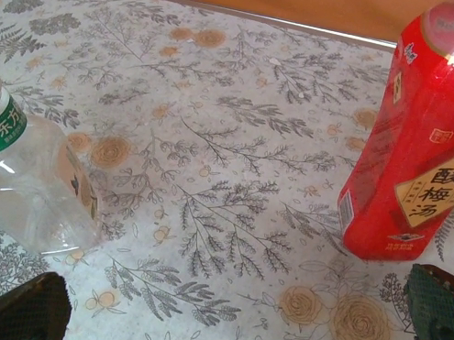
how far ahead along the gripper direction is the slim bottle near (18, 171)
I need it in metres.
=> around 0.111 metres
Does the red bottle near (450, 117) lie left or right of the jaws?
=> right
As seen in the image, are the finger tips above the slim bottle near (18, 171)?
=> no
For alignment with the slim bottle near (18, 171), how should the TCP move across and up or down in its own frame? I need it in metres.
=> left 0.126 metres, then down 0.024 metres
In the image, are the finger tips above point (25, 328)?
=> yes
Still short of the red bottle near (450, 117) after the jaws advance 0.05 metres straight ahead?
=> yes
